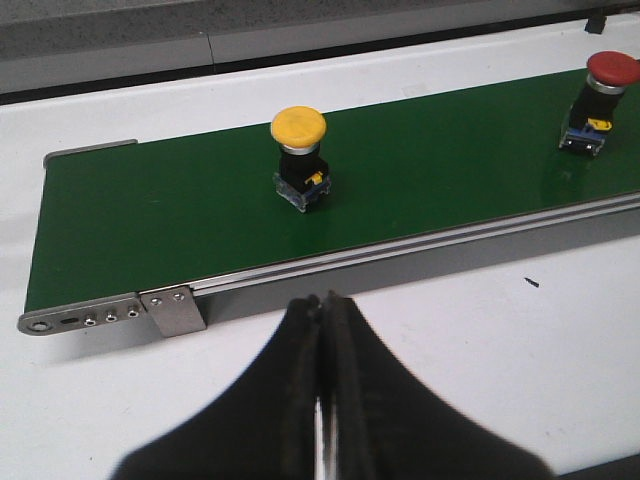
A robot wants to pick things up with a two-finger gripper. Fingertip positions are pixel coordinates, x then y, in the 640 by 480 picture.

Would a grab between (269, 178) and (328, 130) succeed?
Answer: Yes

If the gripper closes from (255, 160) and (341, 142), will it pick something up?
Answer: Yes

